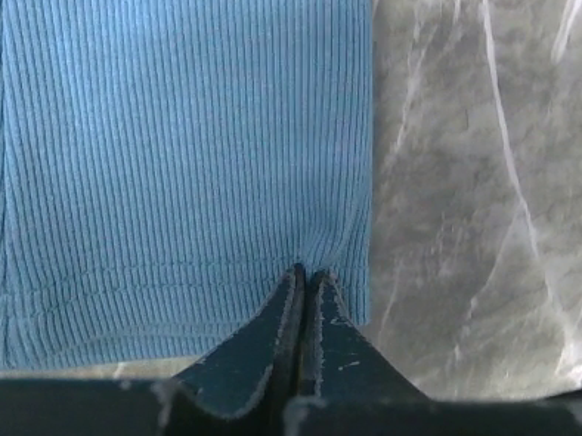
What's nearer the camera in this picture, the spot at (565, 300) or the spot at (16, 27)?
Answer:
the spot at (16, 27)
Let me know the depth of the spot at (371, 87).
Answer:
about 139 mm
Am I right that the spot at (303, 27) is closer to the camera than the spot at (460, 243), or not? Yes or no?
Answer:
yes
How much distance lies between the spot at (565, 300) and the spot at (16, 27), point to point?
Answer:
about 159 mm
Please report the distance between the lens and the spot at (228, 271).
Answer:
about 152 mm
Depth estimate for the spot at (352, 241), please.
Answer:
about 151 mm
